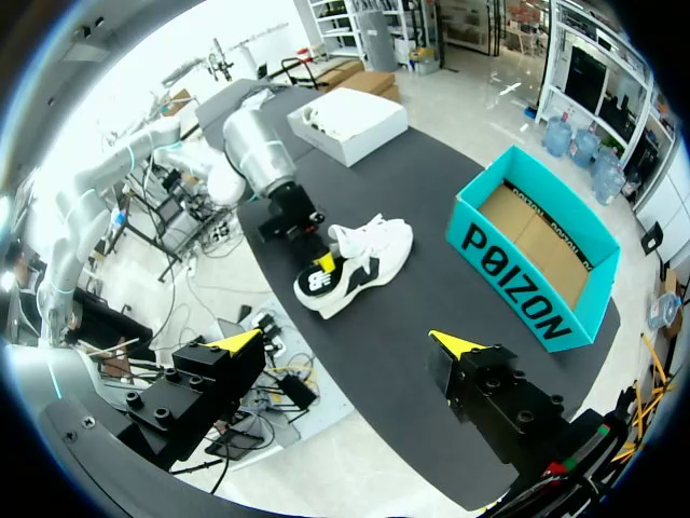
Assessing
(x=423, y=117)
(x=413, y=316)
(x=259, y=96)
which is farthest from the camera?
(x=423, y=117)

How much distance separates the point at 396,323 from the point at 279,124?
3.381ft

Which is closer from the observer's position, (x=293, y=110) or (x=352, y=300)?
(x=352, y=300)

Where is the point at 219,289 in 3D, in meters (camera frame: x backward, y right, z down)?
(-1.556, -0.980, 0.271)

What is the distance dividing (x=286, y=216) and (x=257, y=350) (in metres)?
0.32

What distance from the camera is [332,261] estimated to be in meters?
0.45

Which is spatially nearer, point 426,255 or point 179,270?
point 426,255

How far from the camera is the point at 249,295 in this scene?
147.7 cm

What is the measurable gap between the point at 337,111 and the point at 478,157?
1.46m

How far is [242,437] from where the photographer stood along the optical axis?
659 millimetres

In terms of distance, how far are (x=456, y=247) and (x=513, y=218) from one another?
204 millimetres

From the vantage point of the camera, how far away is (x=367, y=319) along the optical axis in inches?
19.03

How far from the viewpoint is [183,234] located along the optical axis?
1.73m

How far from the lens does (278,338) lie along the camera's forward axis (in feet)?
3.80

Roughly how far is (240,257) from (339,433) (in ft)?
4.58

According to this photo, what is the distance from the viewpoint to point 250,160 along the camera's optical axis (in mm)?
378

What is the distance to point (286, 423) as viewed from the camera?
2.813 feet

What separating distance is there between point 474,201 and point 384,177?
281mm

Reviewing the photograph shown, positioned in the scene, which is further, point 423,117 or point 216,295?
point 423,117

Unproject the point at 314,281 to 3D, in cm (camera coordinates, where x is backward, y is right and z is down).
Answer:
(-44.6, -6.4, 5.2)

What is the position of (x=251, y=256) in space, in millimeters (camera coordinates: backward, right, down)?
(-1621, -714, 13)

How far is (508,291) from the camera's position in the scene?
39.4 centimetres

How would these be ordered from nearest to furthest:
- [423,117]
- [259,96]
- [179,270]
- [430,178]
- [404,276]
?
1. [404,276]
2. [430,178]
3. [259,96]
4. [179,270]
5. [423,117]
